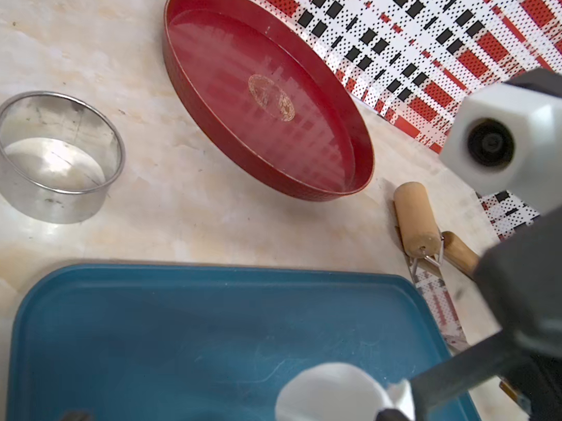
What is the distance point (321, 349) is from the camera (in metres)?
0.273

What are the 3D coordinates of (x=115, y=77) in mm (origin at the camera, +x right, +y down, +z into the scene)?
(-144, -107, 290)

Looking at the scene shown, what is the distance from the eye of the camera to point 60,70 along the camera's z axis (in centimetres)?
25.4

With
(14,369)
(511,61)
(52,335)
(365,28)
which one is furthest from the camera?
(511,61)

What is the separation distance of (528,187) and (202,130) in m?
0.250

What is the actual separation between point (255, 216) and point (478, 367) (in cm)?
21.1

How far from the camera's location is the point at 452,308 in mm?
454

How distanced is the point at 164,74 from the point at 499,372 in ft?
1.084

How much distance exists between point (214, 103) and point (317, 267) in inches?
7.36

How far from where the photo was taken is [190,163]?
294 millimetres

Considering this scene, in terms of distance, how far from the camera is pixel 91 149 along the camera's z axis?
8.93 inches

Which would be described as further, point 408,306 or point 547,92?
point 408,306

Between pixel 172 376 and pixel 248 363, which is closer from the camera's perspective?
pixel 172 376

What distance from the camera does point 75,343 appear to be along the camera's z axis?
0.163 metres

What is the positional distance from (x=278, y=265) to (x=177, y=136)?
0.138 metres

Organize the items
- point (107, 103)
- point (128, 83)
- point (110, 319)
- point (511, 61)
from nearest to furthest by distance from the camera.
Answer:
point (110, 319), point (107, 103), point (128, 83), point (511, 61)

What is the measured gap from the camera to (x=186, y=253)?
0.243 metres

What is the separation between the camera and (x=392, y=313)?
36.0 cm

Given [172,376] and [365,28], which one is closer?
[172,376]

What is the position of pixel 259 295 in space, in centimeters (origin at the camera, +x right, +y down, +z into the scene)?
(-1.8, 6.1, 26.1)

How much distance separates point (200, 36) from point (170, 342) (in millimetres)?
341

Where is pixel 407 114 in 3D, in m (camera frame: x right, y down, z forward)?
(0.245, -0.177, 0.760)

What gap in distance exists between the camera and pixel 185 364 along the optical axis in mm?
195
